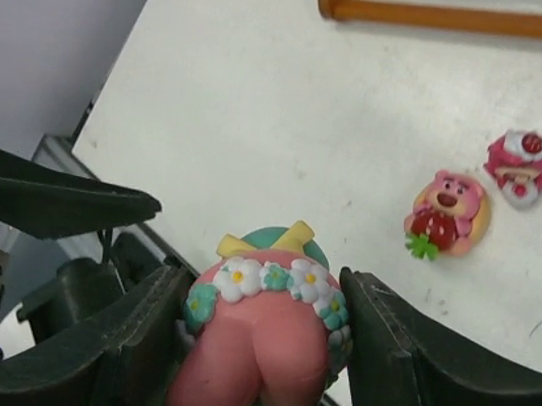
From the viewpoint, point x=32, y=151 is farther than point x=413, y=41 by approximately two hundred twenty-one millimetres.
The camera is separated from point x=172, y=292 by one hundred eighteen millimetres.
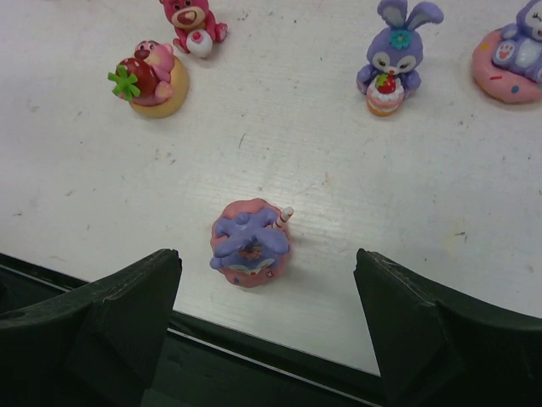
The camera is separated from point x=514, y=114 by two hundred forty-three millimetres.
